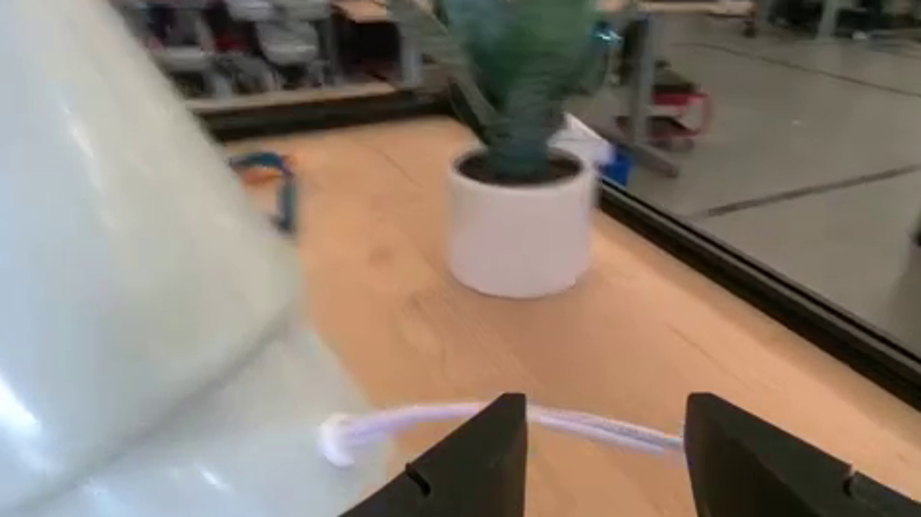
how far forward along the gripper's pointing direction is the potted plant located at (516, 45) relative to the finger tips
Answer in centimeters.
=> approximately 26.2 centimeters
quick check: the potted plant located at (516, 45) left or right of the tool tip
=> left
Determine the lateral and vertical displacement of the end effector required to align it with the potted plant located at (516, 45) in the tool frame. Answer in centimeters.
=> left 2.6 centimeters; up 7.1 centimeters
